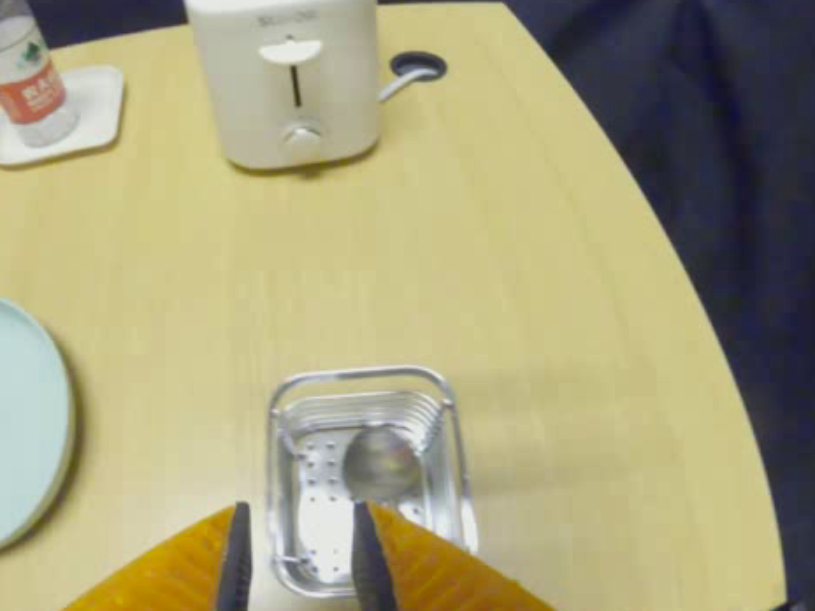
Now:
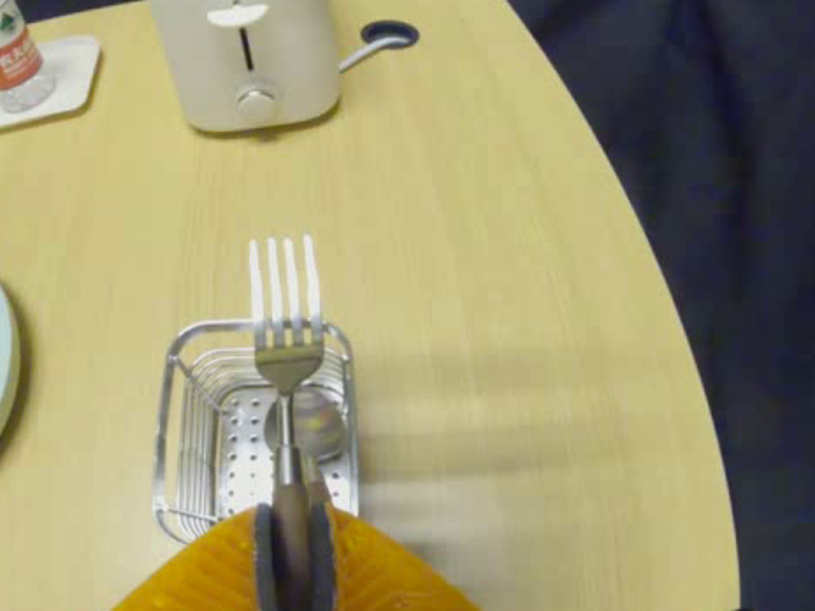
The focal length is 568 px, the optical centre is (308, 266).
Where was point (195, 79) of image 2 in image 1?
[240, 117]
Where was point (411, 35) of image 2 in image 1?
[439, 67]
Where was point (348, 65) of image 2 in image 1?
[384, 99]
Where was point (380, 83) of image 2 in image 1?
[415, 116]
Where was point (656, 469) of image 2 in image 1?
[703, 482]
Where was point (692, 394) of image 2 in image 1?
[731, 409]
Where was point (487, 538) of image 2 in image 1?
[558, 557]
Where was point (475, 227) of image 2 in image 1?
[522, 260]
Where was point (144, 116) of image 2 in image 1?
[178, 152]
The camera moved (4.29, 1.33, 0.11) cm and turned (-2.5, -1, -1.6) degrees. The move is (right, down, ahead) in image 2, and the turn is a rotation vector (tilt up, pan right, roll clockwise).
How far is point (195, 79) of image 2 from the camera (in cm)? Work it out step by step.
In image 1: (240, 117)
Lens distortion: too large to triangulate
Depth ≈ 38.0 cm
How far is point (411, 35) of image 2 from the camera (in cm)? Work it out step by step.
In image 1: (439, 67)
Lens distortion: too large to triangulate
Depth ≈ 50.1 cm
